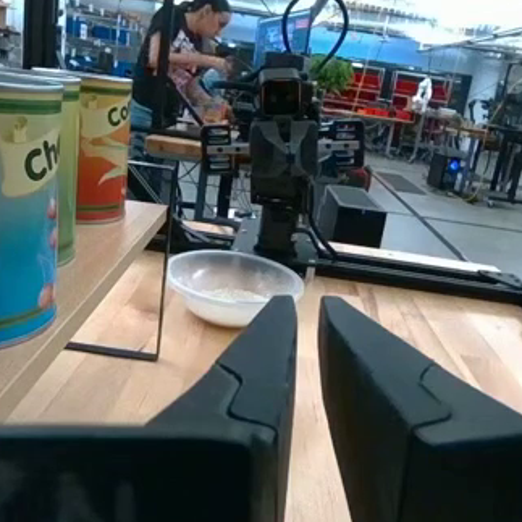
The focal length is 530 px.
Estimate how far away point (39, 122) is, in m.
0.188
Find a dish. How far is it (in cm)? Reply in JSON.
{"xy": [235, 285], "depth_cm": 64.2}
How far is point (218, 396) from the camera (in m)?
0.065
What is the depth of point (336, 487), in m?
0.352
